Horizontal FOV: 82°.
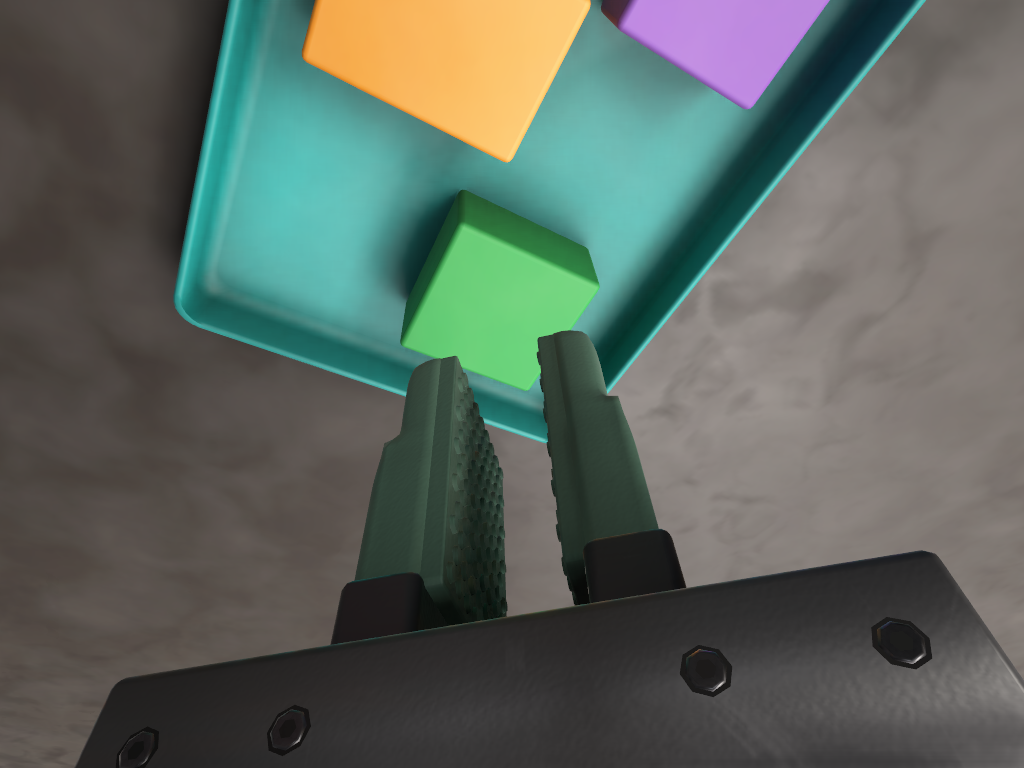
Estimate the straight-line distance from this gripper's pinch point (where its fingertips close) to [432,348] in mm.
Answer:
85

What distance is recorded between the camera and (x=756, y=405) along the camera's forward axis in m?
0.279

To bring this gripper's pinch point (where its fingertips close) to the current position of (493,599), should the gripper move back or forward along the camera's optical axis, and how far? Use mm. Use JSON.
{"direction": "back", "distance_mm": 27}

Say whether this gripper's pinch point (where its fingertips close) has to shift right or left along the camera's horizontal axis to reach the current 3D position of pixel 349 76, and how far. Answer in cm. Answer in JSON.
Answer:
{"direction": "left", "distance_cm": 4.3}

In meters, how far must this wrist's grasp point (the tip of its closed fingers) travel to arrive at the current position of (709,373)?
0.159

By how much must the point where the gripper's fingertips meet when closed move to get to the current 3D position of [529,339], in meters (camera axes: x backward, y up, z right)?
(-0.078, 0.022, 0.005)

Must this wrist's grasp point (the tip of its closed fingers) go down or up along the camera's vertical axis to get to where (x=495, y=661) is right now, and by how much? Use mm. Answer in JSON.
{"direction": "down", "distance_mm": 23}

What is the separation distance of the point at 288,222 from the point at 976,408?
32.0 cm

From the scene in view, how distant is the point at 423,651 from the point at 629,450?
0.041m

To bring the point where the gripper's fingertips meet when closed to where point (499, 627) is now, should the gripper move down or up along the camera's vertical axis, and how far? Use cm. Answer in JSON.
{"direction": "down", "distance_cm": 2.1}

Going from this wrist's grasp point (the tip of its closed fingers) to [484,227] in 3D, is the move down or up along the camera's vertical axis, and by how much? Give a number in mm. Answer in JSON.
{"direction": "up", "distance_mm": 55}

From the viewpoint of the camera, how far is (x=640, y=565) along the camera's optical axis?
7.3cm

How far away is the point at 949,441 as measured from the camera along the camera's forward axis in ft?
0.991

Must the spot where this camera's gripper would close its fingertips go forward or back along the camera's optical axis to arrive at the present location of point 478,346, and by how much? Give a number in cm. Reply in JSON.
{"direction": "forward", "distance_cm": 7.8}

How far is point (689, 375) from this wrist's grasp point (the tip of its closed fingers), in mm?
155

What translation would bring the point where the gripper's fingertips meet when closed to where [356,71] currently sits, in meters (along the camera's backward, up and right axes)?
(-0.020, 0.086, -0.041)

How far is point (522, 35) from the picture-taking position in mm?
148

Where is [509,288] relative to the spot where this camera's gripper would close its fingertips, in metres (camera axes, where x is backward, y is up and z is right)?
(-0.064, 0.038, -0.002)

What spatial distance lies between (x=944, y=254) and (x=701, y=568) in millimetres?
219

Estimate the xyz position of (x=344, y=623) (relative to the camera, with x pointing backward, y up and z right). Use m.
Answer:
(-0.076, -0.031, -0.022)
